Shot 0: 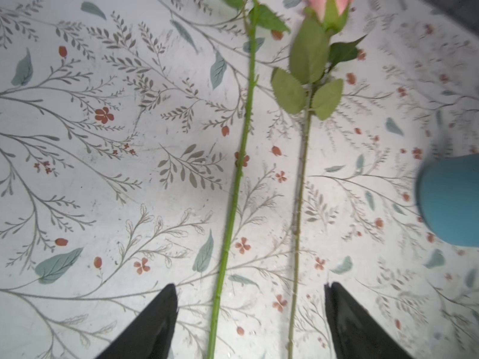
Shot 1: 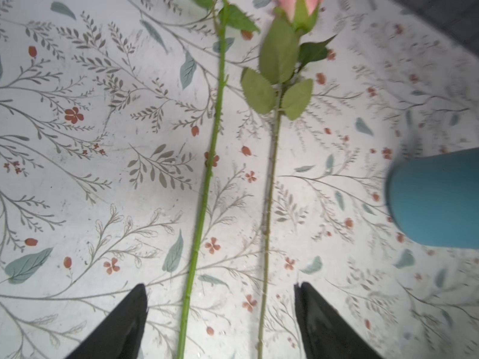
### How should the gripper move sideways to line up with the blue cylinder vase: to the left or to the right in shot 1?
right

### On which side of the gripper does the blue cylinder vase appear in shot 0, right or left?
right

